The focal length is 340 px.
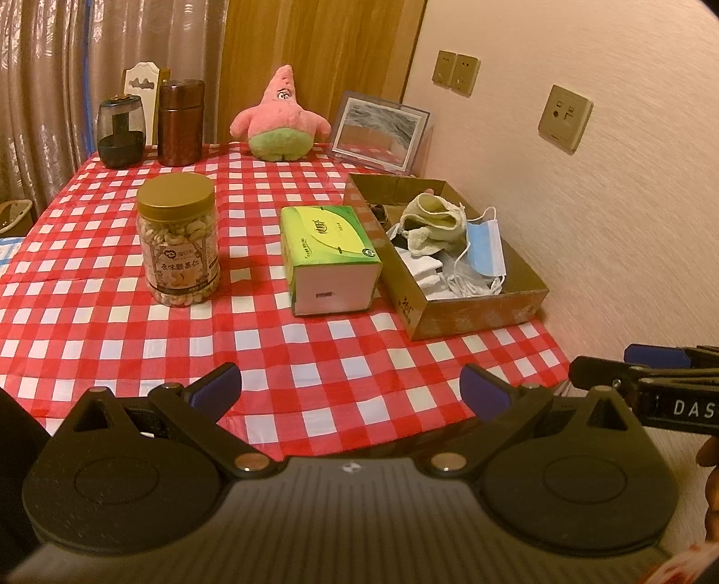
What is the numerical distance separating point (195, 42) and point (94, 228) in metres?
1.273

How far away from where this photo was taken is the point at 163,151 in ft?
2.066

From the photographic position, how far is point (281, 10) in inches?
23.41

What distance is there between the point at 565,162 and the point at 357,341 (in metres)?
0.394

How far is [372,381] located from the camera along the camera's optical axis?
33.7 cm

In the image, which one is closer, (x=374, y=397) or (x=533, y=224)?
(x=374, y=397)

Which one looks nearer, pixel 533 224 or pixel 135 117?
pixel 533 224

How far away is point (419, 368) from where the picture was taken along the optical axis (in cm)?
36.0

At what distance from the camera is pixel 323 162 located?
76.5 centimetres

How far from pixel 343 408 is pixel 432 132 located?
2.218 ft

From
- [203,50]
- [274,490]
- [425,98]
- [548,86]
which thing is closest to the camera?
[274,490]

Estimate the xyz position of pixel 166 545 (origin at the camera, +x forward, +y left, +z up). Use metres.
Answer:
(0.035, 0.029, -0.041)

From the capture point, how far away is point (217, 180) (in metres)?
0.620

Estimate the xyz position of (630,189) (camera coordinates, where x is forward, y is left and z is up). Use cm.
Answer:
(29.8, -35.1, 11.9)

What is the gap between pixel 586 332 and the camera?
0.383m

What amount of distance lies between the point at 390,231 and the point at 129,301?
367 mm

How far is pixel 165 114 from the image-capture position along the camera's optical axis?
0.577 metres

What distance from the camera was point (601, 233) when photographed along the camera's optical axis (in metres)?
0.352

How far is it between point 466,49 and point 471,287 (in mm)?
534

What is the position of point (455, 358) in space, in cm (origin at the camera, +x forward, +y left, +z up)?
(37.9, -12.5, -8.8)

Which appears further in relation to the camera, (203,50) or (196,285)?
(203,50)

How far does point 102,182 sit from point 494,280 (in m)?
0.760

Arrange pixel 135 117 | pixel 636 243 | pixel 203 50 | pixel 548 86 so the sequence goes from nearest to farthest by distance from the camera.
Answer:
pixel 636 243, pixel 548 86, pixel 135 117, pixel 203 50
